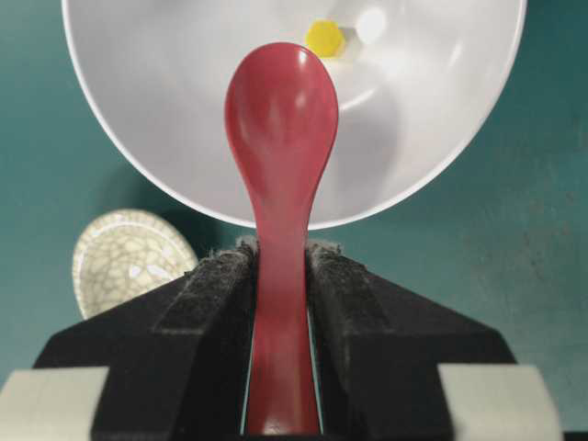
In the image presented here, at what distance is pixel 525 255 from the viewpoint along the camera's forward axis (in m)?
0.264

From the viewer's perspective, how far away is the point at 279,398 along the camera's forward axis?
5.67 inches

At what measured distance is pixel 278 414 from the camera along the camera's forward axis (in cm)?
14.2

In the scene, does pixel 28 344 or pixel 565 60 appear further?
pixel 28 344

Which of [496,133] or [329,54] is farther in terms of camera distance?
[496,133]

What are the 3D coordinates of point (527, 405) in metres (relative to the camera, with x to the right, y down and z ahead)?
(0.029, 0.021, 0.072)

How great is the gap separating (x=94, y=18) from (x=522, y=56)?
166 millimetres

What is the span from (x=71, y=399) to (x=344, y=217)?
0.441 feet

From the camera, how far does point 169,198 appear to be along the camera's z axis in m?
0.284

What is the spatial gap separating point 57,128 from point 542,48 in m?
0.219

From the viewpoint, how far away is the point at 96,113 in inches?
7.94

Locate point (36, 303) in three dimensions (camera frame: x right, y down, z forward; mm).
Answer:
(-135, 40, 318)

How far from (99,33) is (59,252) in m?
0.137

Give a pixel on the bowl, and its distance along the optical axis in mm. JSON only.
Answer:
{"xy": [373, 27], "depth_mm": 232}

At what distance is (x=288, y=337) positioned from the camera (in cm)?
15.2

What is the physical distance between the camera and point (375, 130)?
0.218 meters

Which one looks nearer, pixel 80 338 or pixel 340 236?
pixel 80 338

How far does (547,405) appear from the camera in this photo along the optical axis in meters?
0.072
